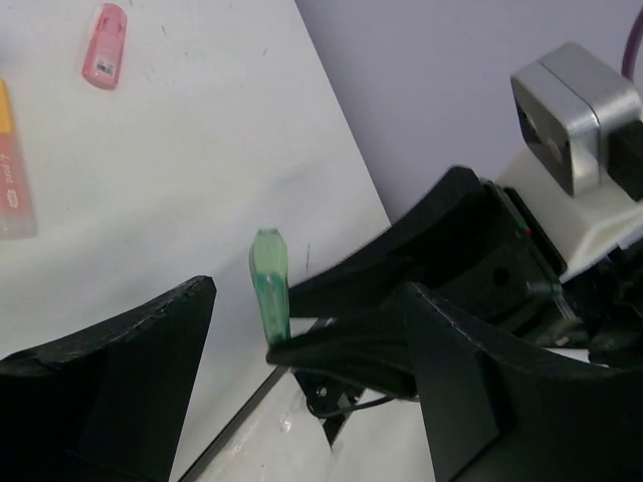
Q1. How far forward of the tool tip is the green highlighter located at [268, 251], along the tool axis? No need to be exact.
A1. The green highlighter is 1 centimetre ahead.

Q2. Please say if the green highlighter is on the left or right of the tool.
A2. left

